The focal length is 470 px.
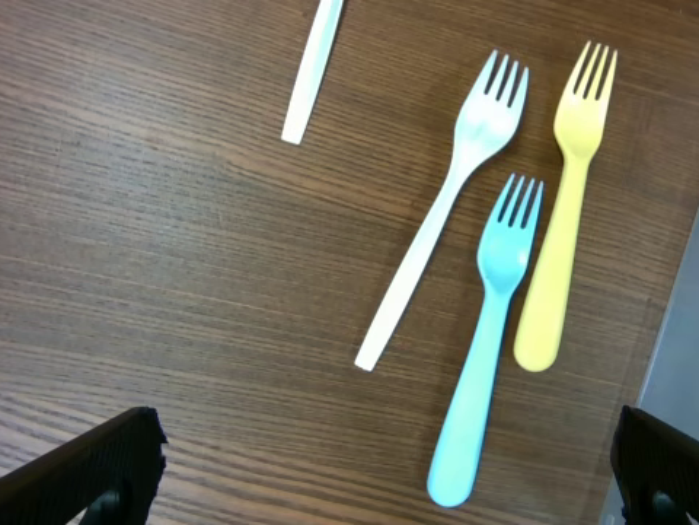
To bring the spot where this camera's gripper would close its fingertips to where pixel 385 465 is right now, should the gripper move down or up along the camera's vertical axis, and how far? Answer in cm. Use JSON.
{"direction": "down", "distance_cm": 6.3}

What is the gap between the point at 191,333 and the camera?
22.1cm

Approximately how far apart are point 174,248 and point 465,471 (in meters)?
0.170

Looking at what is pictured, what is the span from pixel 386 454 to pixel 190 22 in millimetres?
221

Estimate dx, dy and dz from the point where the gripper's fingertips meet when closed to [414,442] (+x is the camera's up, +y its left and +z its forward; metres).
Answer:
(-0.052, -0.024, 0.129)

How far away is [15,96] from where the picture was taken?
221 millimetres

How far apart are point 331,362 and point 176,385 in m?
0.070

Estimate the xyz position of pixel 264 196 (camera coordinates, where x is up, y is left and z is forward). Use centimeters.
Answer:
(3.1, 3.9, 22.4)

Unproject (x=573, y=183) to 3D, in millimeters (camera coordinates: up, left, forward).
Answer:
(39, -109, 222)

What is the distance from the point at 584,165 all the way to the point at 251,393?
7.59 inches

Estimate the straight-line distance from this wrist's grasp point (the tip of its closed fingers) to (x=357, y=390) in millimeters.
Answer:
131

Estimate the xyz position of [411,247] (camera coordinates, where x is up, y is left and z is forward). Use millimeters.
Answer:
(7, -30, 225)

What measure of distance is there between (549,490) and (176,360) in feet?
0.623

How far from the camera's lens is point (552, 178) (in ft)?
0.751

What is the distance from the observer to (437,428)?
0.224m

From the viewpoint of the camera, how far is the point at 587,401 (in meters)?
0.227

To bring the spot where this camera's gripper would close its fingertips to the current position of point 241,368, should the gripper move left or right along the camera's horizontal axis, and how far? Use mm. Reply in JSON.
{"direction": "left", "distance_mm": 56}

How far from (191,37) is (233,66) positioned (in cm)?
2.3

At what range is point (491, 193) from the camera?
228 mm

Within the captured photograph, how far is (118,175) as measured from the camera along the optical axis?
8.73 inches

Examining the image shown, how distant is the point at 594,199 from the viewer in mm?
229

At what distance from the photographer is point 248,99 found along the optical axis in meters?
0.225
